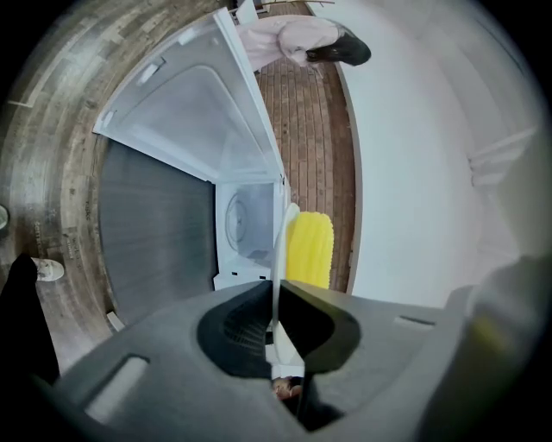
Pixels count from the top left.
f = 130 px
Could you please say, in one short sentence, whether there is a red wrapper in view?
No, there is no red wrapper in view.
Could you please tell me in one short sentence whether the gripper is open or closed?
The gripper looks nearly closed, with only a narrow gap between its fingers.
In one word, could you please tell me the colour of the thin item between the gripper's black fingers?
White
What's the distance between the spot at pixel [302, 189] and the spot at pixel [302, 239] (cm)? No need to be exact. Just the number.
74
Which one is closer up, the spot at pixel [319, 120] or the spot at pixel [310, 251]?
spot at pixel [310, 251]
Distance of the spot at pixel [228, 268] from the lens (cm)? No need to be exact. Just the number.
43
